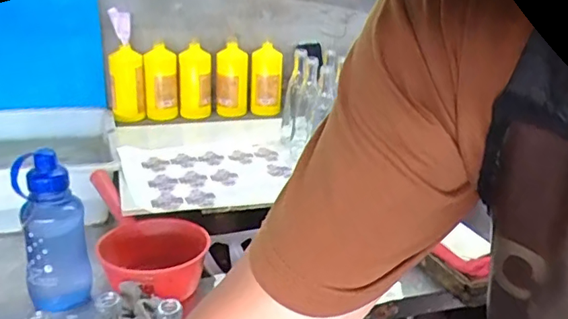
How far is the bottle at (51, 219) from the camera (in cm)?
78.8
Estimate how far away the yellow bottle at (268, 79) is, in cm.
161.2
